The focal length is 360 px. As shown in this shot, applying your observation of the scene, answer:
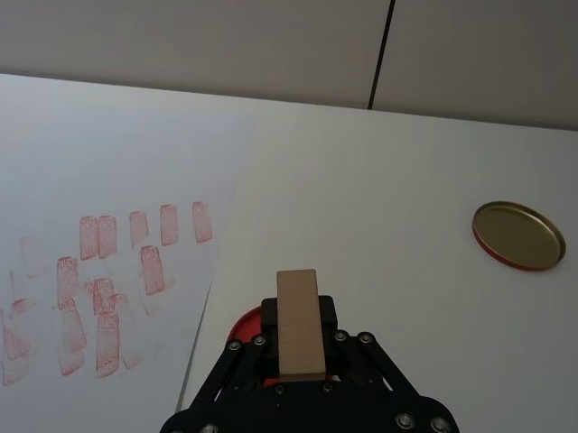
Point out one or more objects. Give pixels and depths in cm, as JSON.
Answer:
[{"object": "stamp", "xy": [300, 321], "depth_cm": 15.7}, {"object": "round gold lid", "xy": [517, 234], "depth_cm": 29.3}]

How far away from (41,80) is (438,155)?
461 mm

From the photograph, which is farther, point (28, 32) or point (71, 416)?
point (28, 32)

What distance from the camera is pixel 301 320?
15.7 centimetres

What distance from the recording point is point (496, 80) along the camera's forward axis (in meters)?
0.36

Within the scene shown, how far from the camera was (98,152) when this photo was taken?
340 millimetres

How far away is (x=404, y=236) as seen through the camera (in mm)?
292

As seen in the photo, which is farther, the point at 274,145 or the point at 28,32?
the point at 28,32

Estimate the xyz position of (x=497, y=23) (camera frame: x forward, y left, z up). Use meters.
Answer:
(0.324, -0.194, 0.178)

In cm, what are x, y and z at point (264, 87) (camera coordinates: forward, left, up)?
(40.5, 2.6, 14.8)

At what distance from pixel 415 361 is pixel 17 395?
0.24 metres

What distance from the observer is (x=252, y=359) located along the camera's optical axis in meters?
0.14

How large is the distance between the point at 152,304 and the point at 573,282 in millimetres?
312

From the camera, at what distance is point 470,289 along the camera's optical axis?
0.26m

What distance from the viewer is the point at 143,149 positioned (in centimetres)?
34.5

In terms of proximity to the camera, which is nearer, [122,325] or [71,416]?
[71,416]

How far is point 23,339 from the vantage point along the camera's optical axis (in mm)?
225

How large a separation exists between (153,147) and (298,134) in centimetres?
14.6
